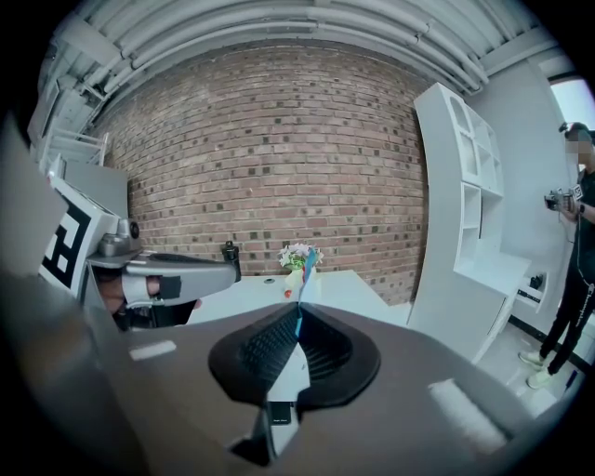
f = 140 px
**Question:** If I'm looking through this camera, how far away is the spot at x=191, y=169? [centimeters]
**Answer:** 65.6 centimeters

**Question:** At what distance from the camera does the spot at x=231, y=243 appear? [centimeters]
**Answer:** 67.6 centimeters

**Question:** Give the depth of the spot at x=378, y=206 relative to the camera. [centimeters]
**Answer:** 75.9 centimeters

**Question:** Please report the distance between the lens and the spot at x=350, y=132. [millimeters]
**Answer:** 673 millimeters

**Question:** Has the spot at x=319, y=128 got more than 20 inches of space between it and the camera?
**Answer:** yes

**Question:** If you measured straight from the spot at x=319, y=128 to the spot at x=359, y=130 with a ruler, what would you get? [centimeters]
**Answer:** 24.1 centimeters

